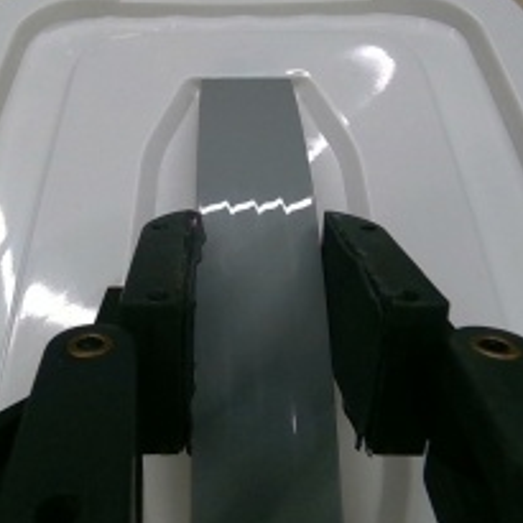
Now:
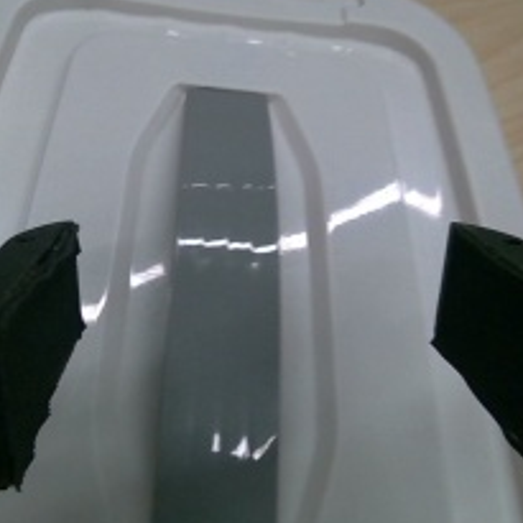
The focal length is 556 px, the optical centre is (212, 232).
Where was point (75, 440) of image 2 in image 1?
out of view
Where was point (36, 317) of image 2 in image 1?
on the gripper
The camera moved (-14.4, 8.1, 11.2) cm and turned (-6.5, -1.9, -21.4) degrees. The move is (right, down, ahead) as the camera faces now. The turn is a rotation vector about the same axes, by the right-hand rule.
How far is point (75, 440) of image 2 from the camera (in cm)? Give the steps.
Same point in image 1: out of view, so can't triangulate
Estimated depth ≈ 12.4 cm
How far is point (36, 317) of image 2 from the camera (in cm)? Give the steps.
Same point in image 1: it moves with the camera, so can't triangulate
Estimated depth ≈ 7.7 cm
